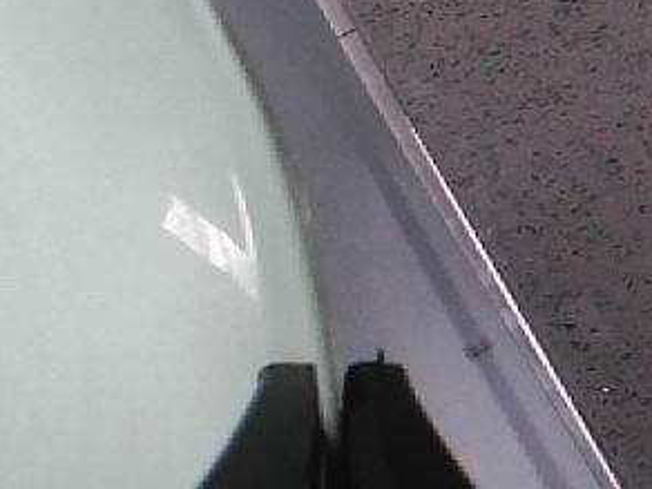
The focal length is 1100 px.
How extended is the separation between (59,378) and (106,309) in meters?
0.01

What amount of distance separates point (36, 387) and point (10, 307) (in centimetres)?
1.2

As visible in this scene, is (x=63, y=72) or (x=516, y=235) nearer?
(x=63, y=72)

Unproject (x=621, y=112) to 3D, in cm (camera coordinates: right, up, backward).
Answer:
(10.0, 4.5, -36.9)

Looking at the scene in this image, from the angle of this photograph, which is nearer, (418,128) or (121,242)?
(121,242)

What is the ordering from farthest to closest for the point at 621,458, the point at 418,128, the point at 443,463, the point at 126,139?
the point at 418,128, the point at 621,458, the point at 126,139, the point at 443,463

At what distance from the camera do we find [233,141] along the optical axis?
0.14 meters

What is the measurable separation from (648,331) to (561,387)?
3.2 cm

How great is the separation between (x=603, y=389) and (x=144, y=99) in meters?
0.22

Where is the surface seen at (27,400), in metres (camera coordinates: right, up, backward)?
(-0.041, -0.021, -0.155)

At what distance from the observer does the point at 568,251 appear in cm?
35.2

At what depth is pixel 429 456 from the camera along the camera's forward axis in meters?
0.10

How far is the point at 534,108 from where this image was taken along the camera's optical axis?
0.38m

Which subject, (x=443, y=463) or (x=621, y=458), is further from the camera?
(x=621, y=458)

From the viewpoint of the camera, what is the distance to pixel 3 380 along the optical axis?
15.6 centimetres

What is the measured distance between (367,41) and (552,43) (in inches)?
2.83

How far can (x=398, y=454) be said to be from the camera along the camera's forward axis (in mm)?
96

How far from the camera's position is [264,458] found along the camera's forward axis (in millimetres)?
95

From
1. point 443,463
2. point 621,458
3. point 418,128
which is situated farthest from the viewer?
point 418,128

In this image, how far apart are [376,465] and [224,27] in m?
0.07

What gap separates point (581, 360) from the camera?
33.4cm

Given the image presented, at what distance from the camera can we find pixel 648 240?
1.131 ft

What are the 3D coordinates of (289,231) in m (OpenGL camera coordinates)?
(-0.005, 0.002, -0.141)
